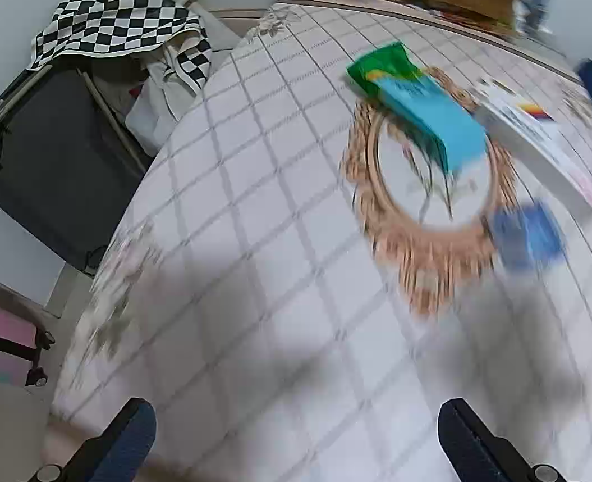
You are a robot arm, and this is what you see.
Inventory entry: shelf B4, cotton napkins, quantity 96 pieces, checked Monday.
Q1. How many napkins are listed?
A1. 96 pieces

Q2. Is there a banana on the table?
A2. No, there is no banana on the table.

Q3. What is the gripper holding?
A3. Nothing, it's empty.

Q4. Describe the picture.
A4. A gripper's two dark fingertips reach over a table with a patterned white cover, where a few small packages lie near the far side and a checkered cloth hangs over something dark at the left.

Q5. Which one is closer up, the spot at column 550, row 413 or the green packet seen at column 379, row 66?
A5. the spot at column 550, row 413

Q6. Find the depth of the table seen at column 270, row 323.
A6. approximately 0.343 m

